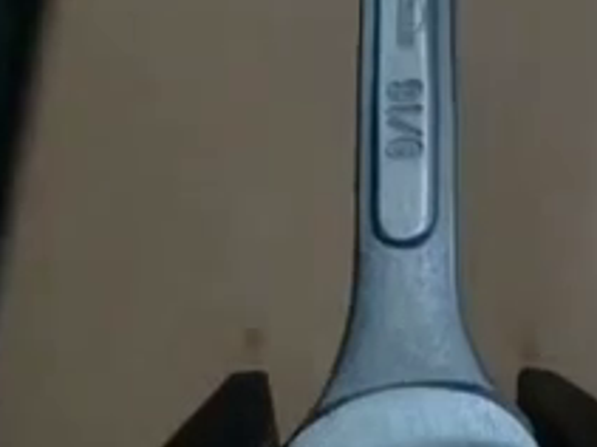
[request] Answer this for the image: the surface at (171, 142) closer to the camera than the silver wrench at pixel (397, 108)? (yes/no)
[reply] no
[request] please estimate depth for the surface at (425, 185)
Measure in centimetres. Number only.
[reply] 9.7
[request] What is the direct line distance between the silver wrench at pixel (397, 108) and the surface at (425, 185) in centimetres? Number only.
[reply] 1.0
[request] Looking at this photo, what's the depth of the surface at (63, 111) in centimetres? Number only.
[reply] 28.2
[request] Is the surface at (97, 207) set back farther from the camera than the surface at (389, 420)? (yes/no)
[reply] yes
